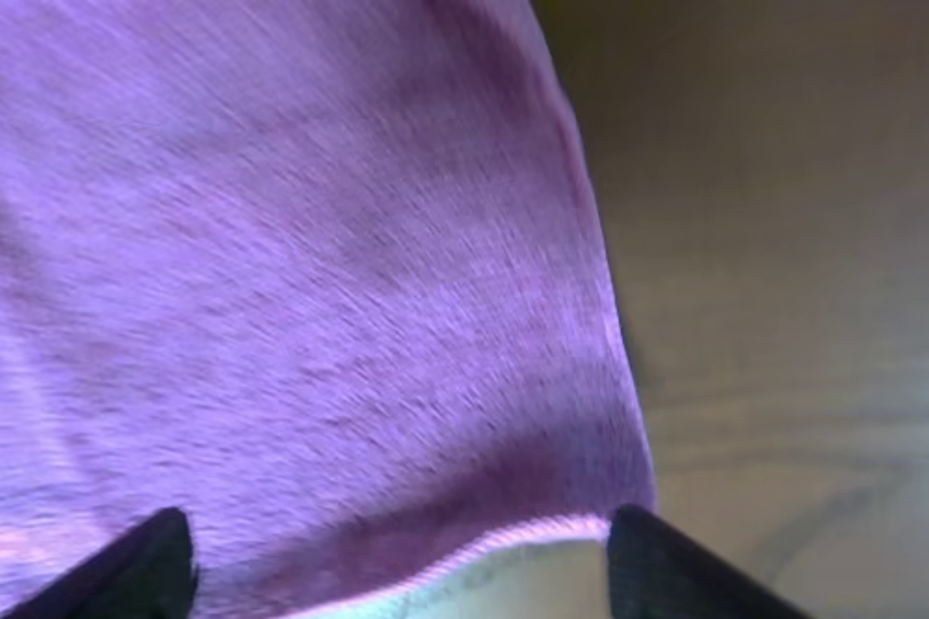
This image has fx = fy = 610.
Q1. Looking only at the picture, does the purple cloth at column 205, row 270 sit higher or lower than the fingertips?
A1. The purple cloth at column 205, row 270 is higher in the picture.

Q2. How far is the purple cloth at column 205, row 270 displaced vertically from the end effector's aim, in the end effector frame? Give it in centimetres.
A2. In the eye-in-hand camera, the up/down gap between the gripper's aim and the purple cloth at column 205, row 270 is 2.2 cm up.

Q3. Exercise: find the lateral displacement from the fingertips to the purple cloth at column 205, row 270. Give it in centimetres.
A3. Lining my fingers up with the purple cloth at column 205, row 270 takes a sideways move of 4.8 cm to the left.

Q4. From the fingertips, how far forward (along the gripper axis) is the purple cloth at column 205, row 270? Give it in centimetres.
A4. The purple cloth at column 205, row 270 lies ahead of the gripper tips, along the gripper axis, by 7.3 cm.

